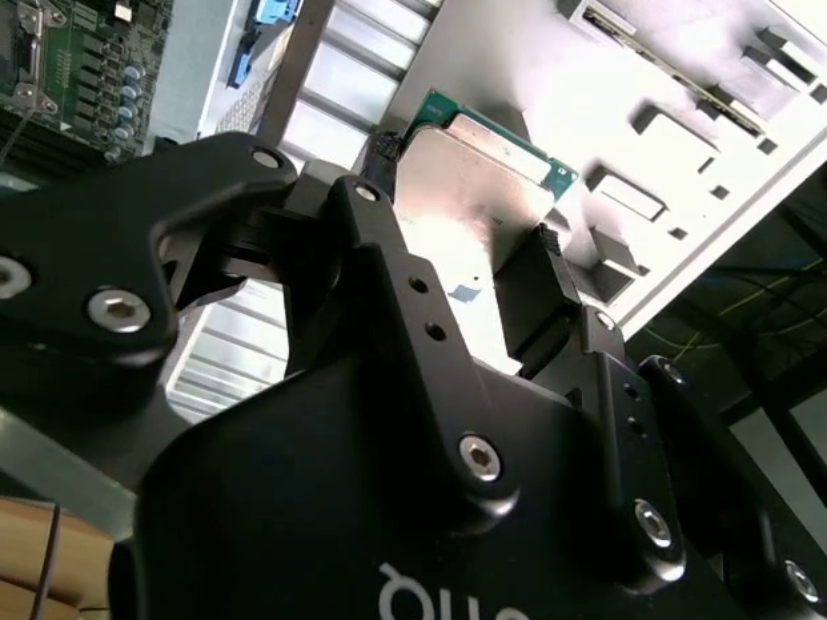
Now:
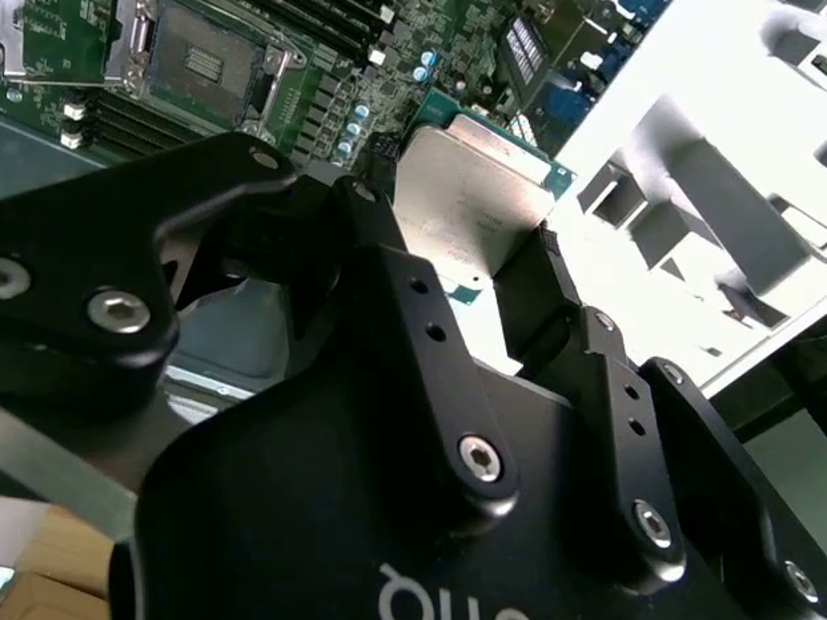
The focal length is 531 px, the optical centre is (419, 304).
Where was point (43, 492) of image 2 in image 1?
on the gripper
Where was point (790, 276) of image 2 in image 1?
hidden
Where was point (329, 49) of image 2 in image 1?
[87, 8]
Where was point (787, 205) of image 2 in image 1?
[606, 173]
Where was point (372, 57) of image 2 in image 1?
[118, 14]
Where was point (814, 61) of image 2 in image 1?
[588, 16]
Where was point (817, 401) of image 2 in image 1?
[769, 395]
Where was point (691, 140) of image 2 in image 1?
[495, 104]
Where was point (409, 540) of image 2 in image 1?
on the gripper
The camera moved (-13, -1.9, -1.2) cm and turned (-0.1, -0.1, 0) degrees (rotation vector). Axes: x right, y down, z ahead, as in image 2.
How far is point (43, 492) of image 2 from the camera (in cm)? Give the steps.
Same point in image 1: it moves with the camera, so can't triangulate
Depth by eye ~ 6.4 cm
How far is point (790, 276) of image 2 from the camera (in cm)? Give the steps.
Same point in image 1: hidden, so can't triangulate
Depth by eye ~ 24.1 cm
